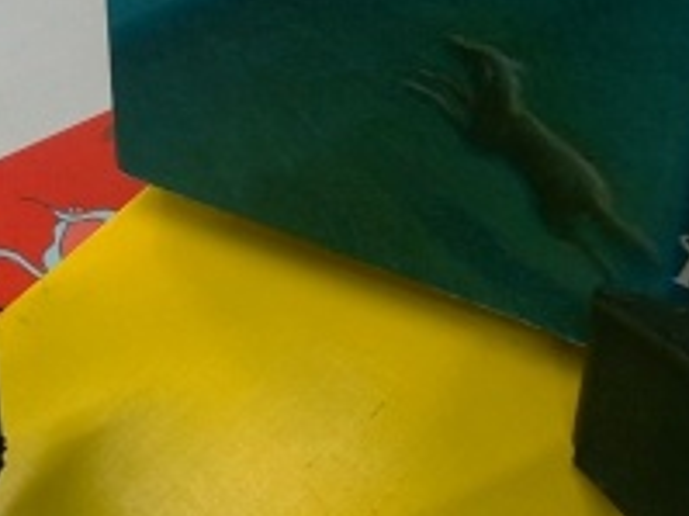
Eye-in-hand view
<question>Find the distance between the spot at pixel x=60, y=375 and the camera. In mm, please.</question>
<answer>113 millimeters</answer>
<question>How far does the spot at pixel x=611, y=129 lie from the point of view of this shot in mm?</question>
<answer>99 millimeters</answer>
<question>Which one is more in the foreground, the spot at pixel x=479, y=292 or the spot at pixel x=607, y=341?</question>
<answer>the spot at pixel x=607, y=341</answer>
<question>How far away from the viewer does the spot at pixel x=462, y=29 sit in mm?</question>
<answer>100 millimeters</answer>
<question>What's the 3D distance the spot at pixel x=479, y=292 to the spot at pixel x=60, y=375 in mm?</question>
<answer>66 millimeters</answer>
